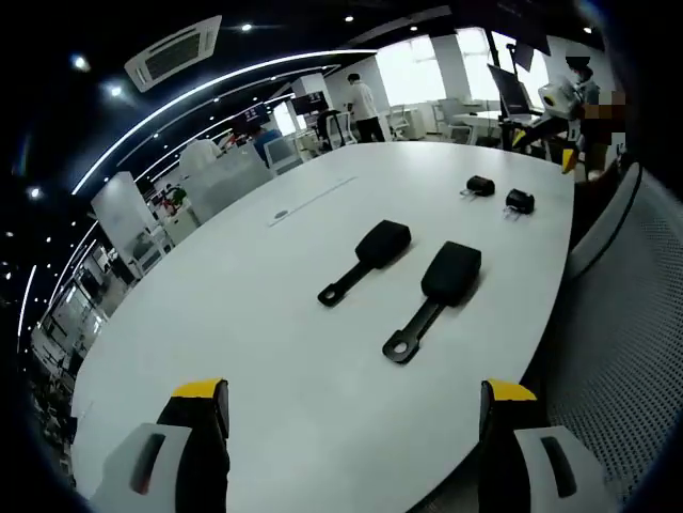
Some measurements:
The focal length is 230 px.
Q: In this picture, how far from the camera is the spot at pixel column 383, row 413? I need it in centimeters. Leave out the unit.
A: 16.0
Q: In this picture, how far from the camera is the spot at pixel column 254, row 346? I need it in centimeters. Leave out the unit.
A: 24.8
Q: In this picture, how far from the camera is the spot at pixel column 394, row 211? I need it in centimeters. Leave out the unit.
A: 34.2
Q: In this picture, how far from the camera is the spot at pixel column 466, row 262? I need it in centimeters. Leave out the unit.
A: 20.5
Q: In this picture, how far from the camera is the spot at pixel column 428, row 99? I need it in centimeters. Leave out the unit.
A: 306.7
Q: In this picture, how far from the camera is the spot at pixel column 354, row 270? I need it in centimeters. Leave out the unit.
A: 27.7
